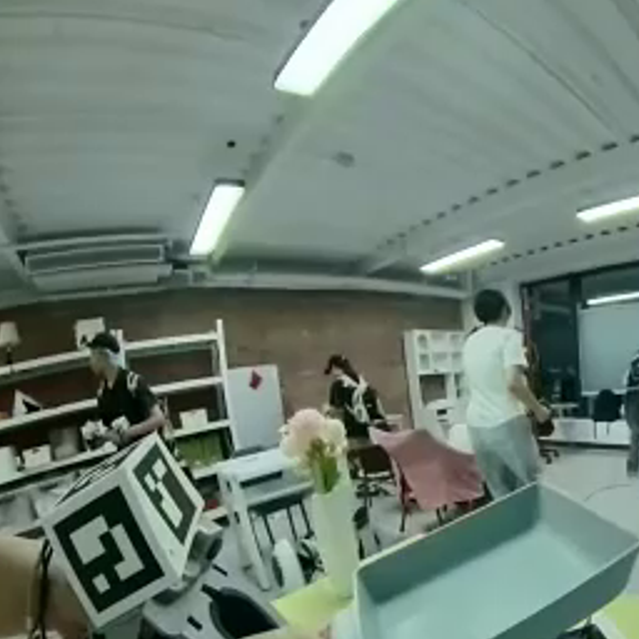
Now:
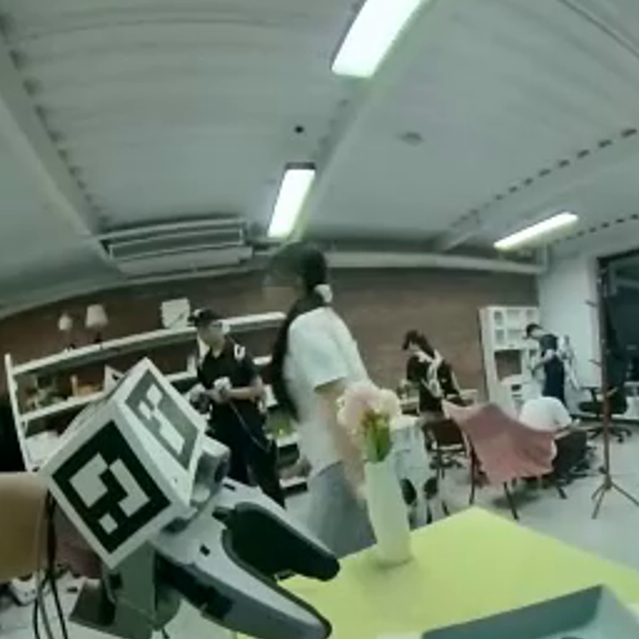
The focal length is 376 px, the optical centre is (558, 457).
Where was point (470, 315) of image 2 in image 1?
[394, 339]
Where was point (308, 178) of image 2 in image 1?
[236, 195]
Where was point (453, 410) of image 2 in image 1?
[380, 436]
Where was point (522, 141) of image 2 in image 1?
[453, 167]
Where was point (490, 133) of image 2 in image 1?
[422, 158]
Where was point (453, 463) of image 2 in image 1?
[379, 491]
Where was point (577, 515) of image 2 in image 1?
hidden
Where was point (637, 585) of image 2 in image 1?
hidden
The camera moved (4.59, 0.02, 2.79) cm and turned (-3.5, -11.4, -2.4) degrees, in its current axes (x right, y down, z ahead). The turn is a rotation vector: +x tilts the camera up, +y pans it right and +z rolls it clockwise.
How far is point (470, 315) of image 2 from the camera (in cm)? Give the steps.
Match in image 1: (394, 339)
Lens distortion: too large to triangulate
Depth ~ 512.0 cm
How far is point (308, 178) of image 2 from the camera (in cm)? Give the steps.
Match in image 1: (236, 195)
Lens distortion: too large to triangulate
Depth ~ 188.9 cm
